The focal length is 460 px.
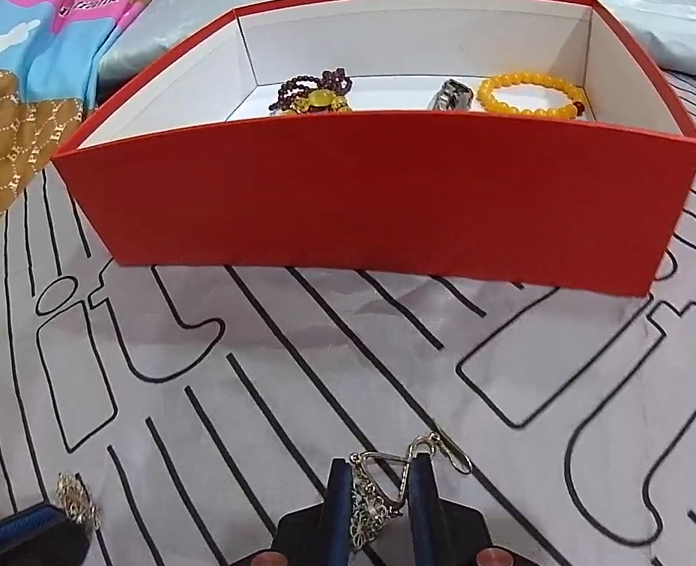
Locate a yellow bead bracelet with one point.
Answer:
(530, 94)

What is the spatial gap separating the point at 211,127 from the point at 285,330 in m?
0.073

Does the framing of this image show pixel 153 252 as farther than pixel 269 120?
Yes

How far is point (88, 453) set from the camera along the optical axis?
0.465 feet

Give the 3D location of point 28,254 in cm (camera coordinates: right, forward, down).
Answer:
(-19.4, 23.4, -2.6)

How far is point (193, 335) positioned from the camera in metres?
0.167

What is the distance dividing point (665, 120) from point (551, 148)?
0.056 metres

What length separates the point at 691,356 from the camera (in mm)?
123

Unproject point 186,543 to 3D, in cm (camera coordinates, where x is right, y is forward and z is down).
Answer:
(-5.0, 11.6, 7.5)

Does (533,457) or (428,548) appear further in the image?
(533,457)

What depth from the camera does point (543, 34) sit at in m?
0.236

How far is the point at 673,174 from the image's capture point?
0.104 meters

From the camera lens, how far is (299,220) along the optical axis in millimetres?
157

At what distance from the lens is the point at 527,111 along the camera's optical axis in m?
0.221

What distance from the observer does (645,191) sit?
0.364ft

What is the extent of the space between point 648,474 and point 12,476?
0.228m

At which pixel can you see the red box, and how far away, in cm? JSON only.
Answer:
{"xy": [380, 202], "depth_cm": 14.2}

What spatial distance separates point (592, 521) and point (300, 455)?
86 millimetres

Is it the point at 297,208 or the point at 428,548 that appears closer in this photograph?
the point at 428,548

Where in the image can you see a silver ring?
[449,94]

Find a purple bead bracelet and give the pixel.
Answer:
(334, 85)
